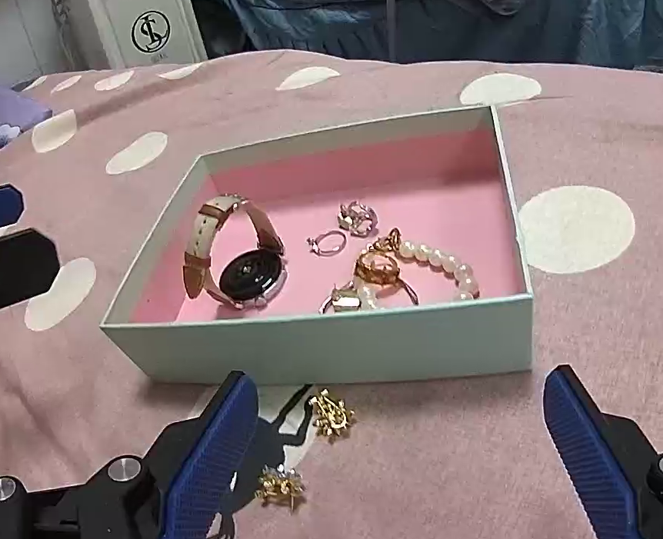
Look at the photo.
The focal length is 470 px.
From where this photo was taken, how far away is the surface at 428,298 in millimeters?
230
Please report the distance between the lens and the surface at 541,434. In millimeters, please.
161
depth of the surface at 14,121
In millimeters, please.
562
What's the camera depth reading for the surface at 356,324 in millimeters?
175
